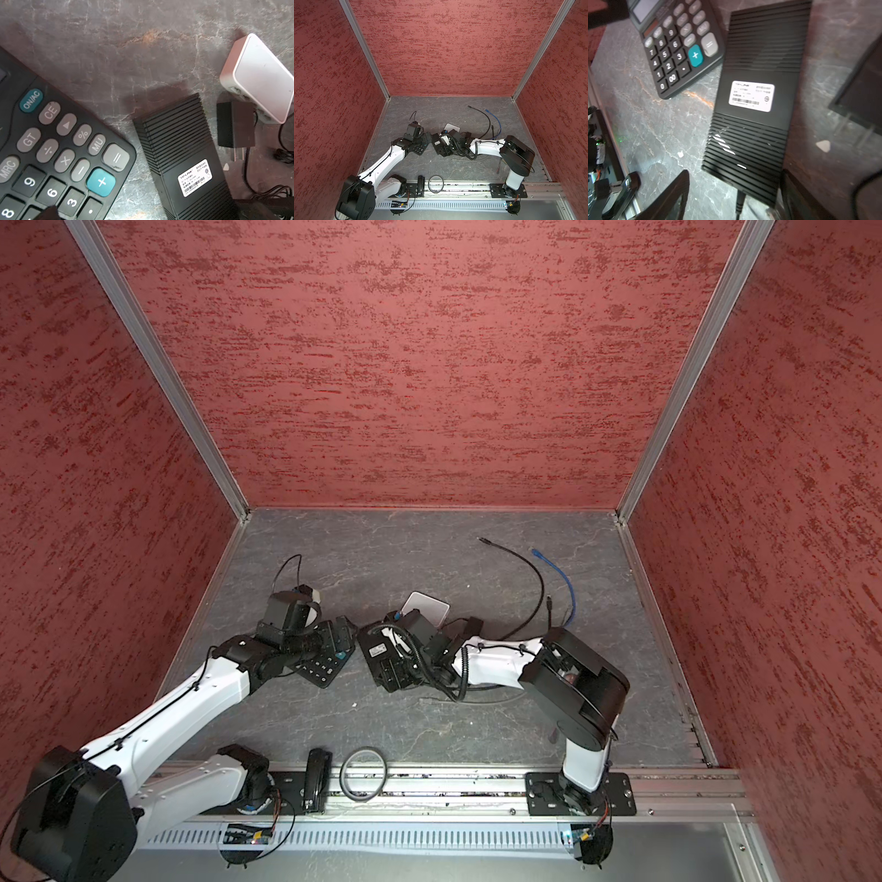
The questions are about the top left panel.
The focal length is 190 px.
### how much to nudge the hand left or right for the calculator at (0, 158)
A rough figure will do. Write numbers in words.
left: four inches

